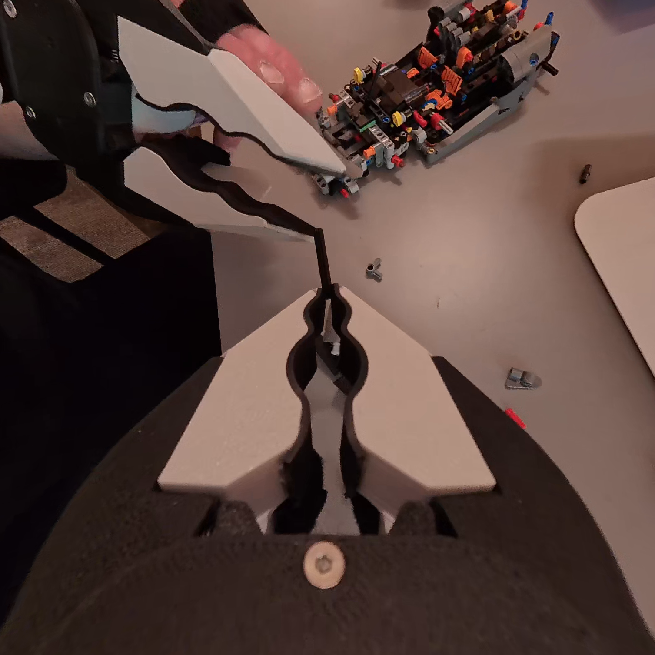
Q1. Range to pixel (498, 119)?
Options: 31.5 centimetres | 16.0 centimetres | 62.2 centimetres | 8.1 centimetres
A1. 31.5 centimetres

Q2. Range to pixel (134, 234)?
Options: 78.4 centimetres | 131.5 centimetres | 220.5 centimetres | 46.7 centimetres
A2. 131.5 centimetres

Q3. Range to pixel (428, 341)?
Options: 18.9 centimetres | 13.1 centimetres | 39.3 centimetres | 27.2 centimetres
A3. 27.2 centimetres

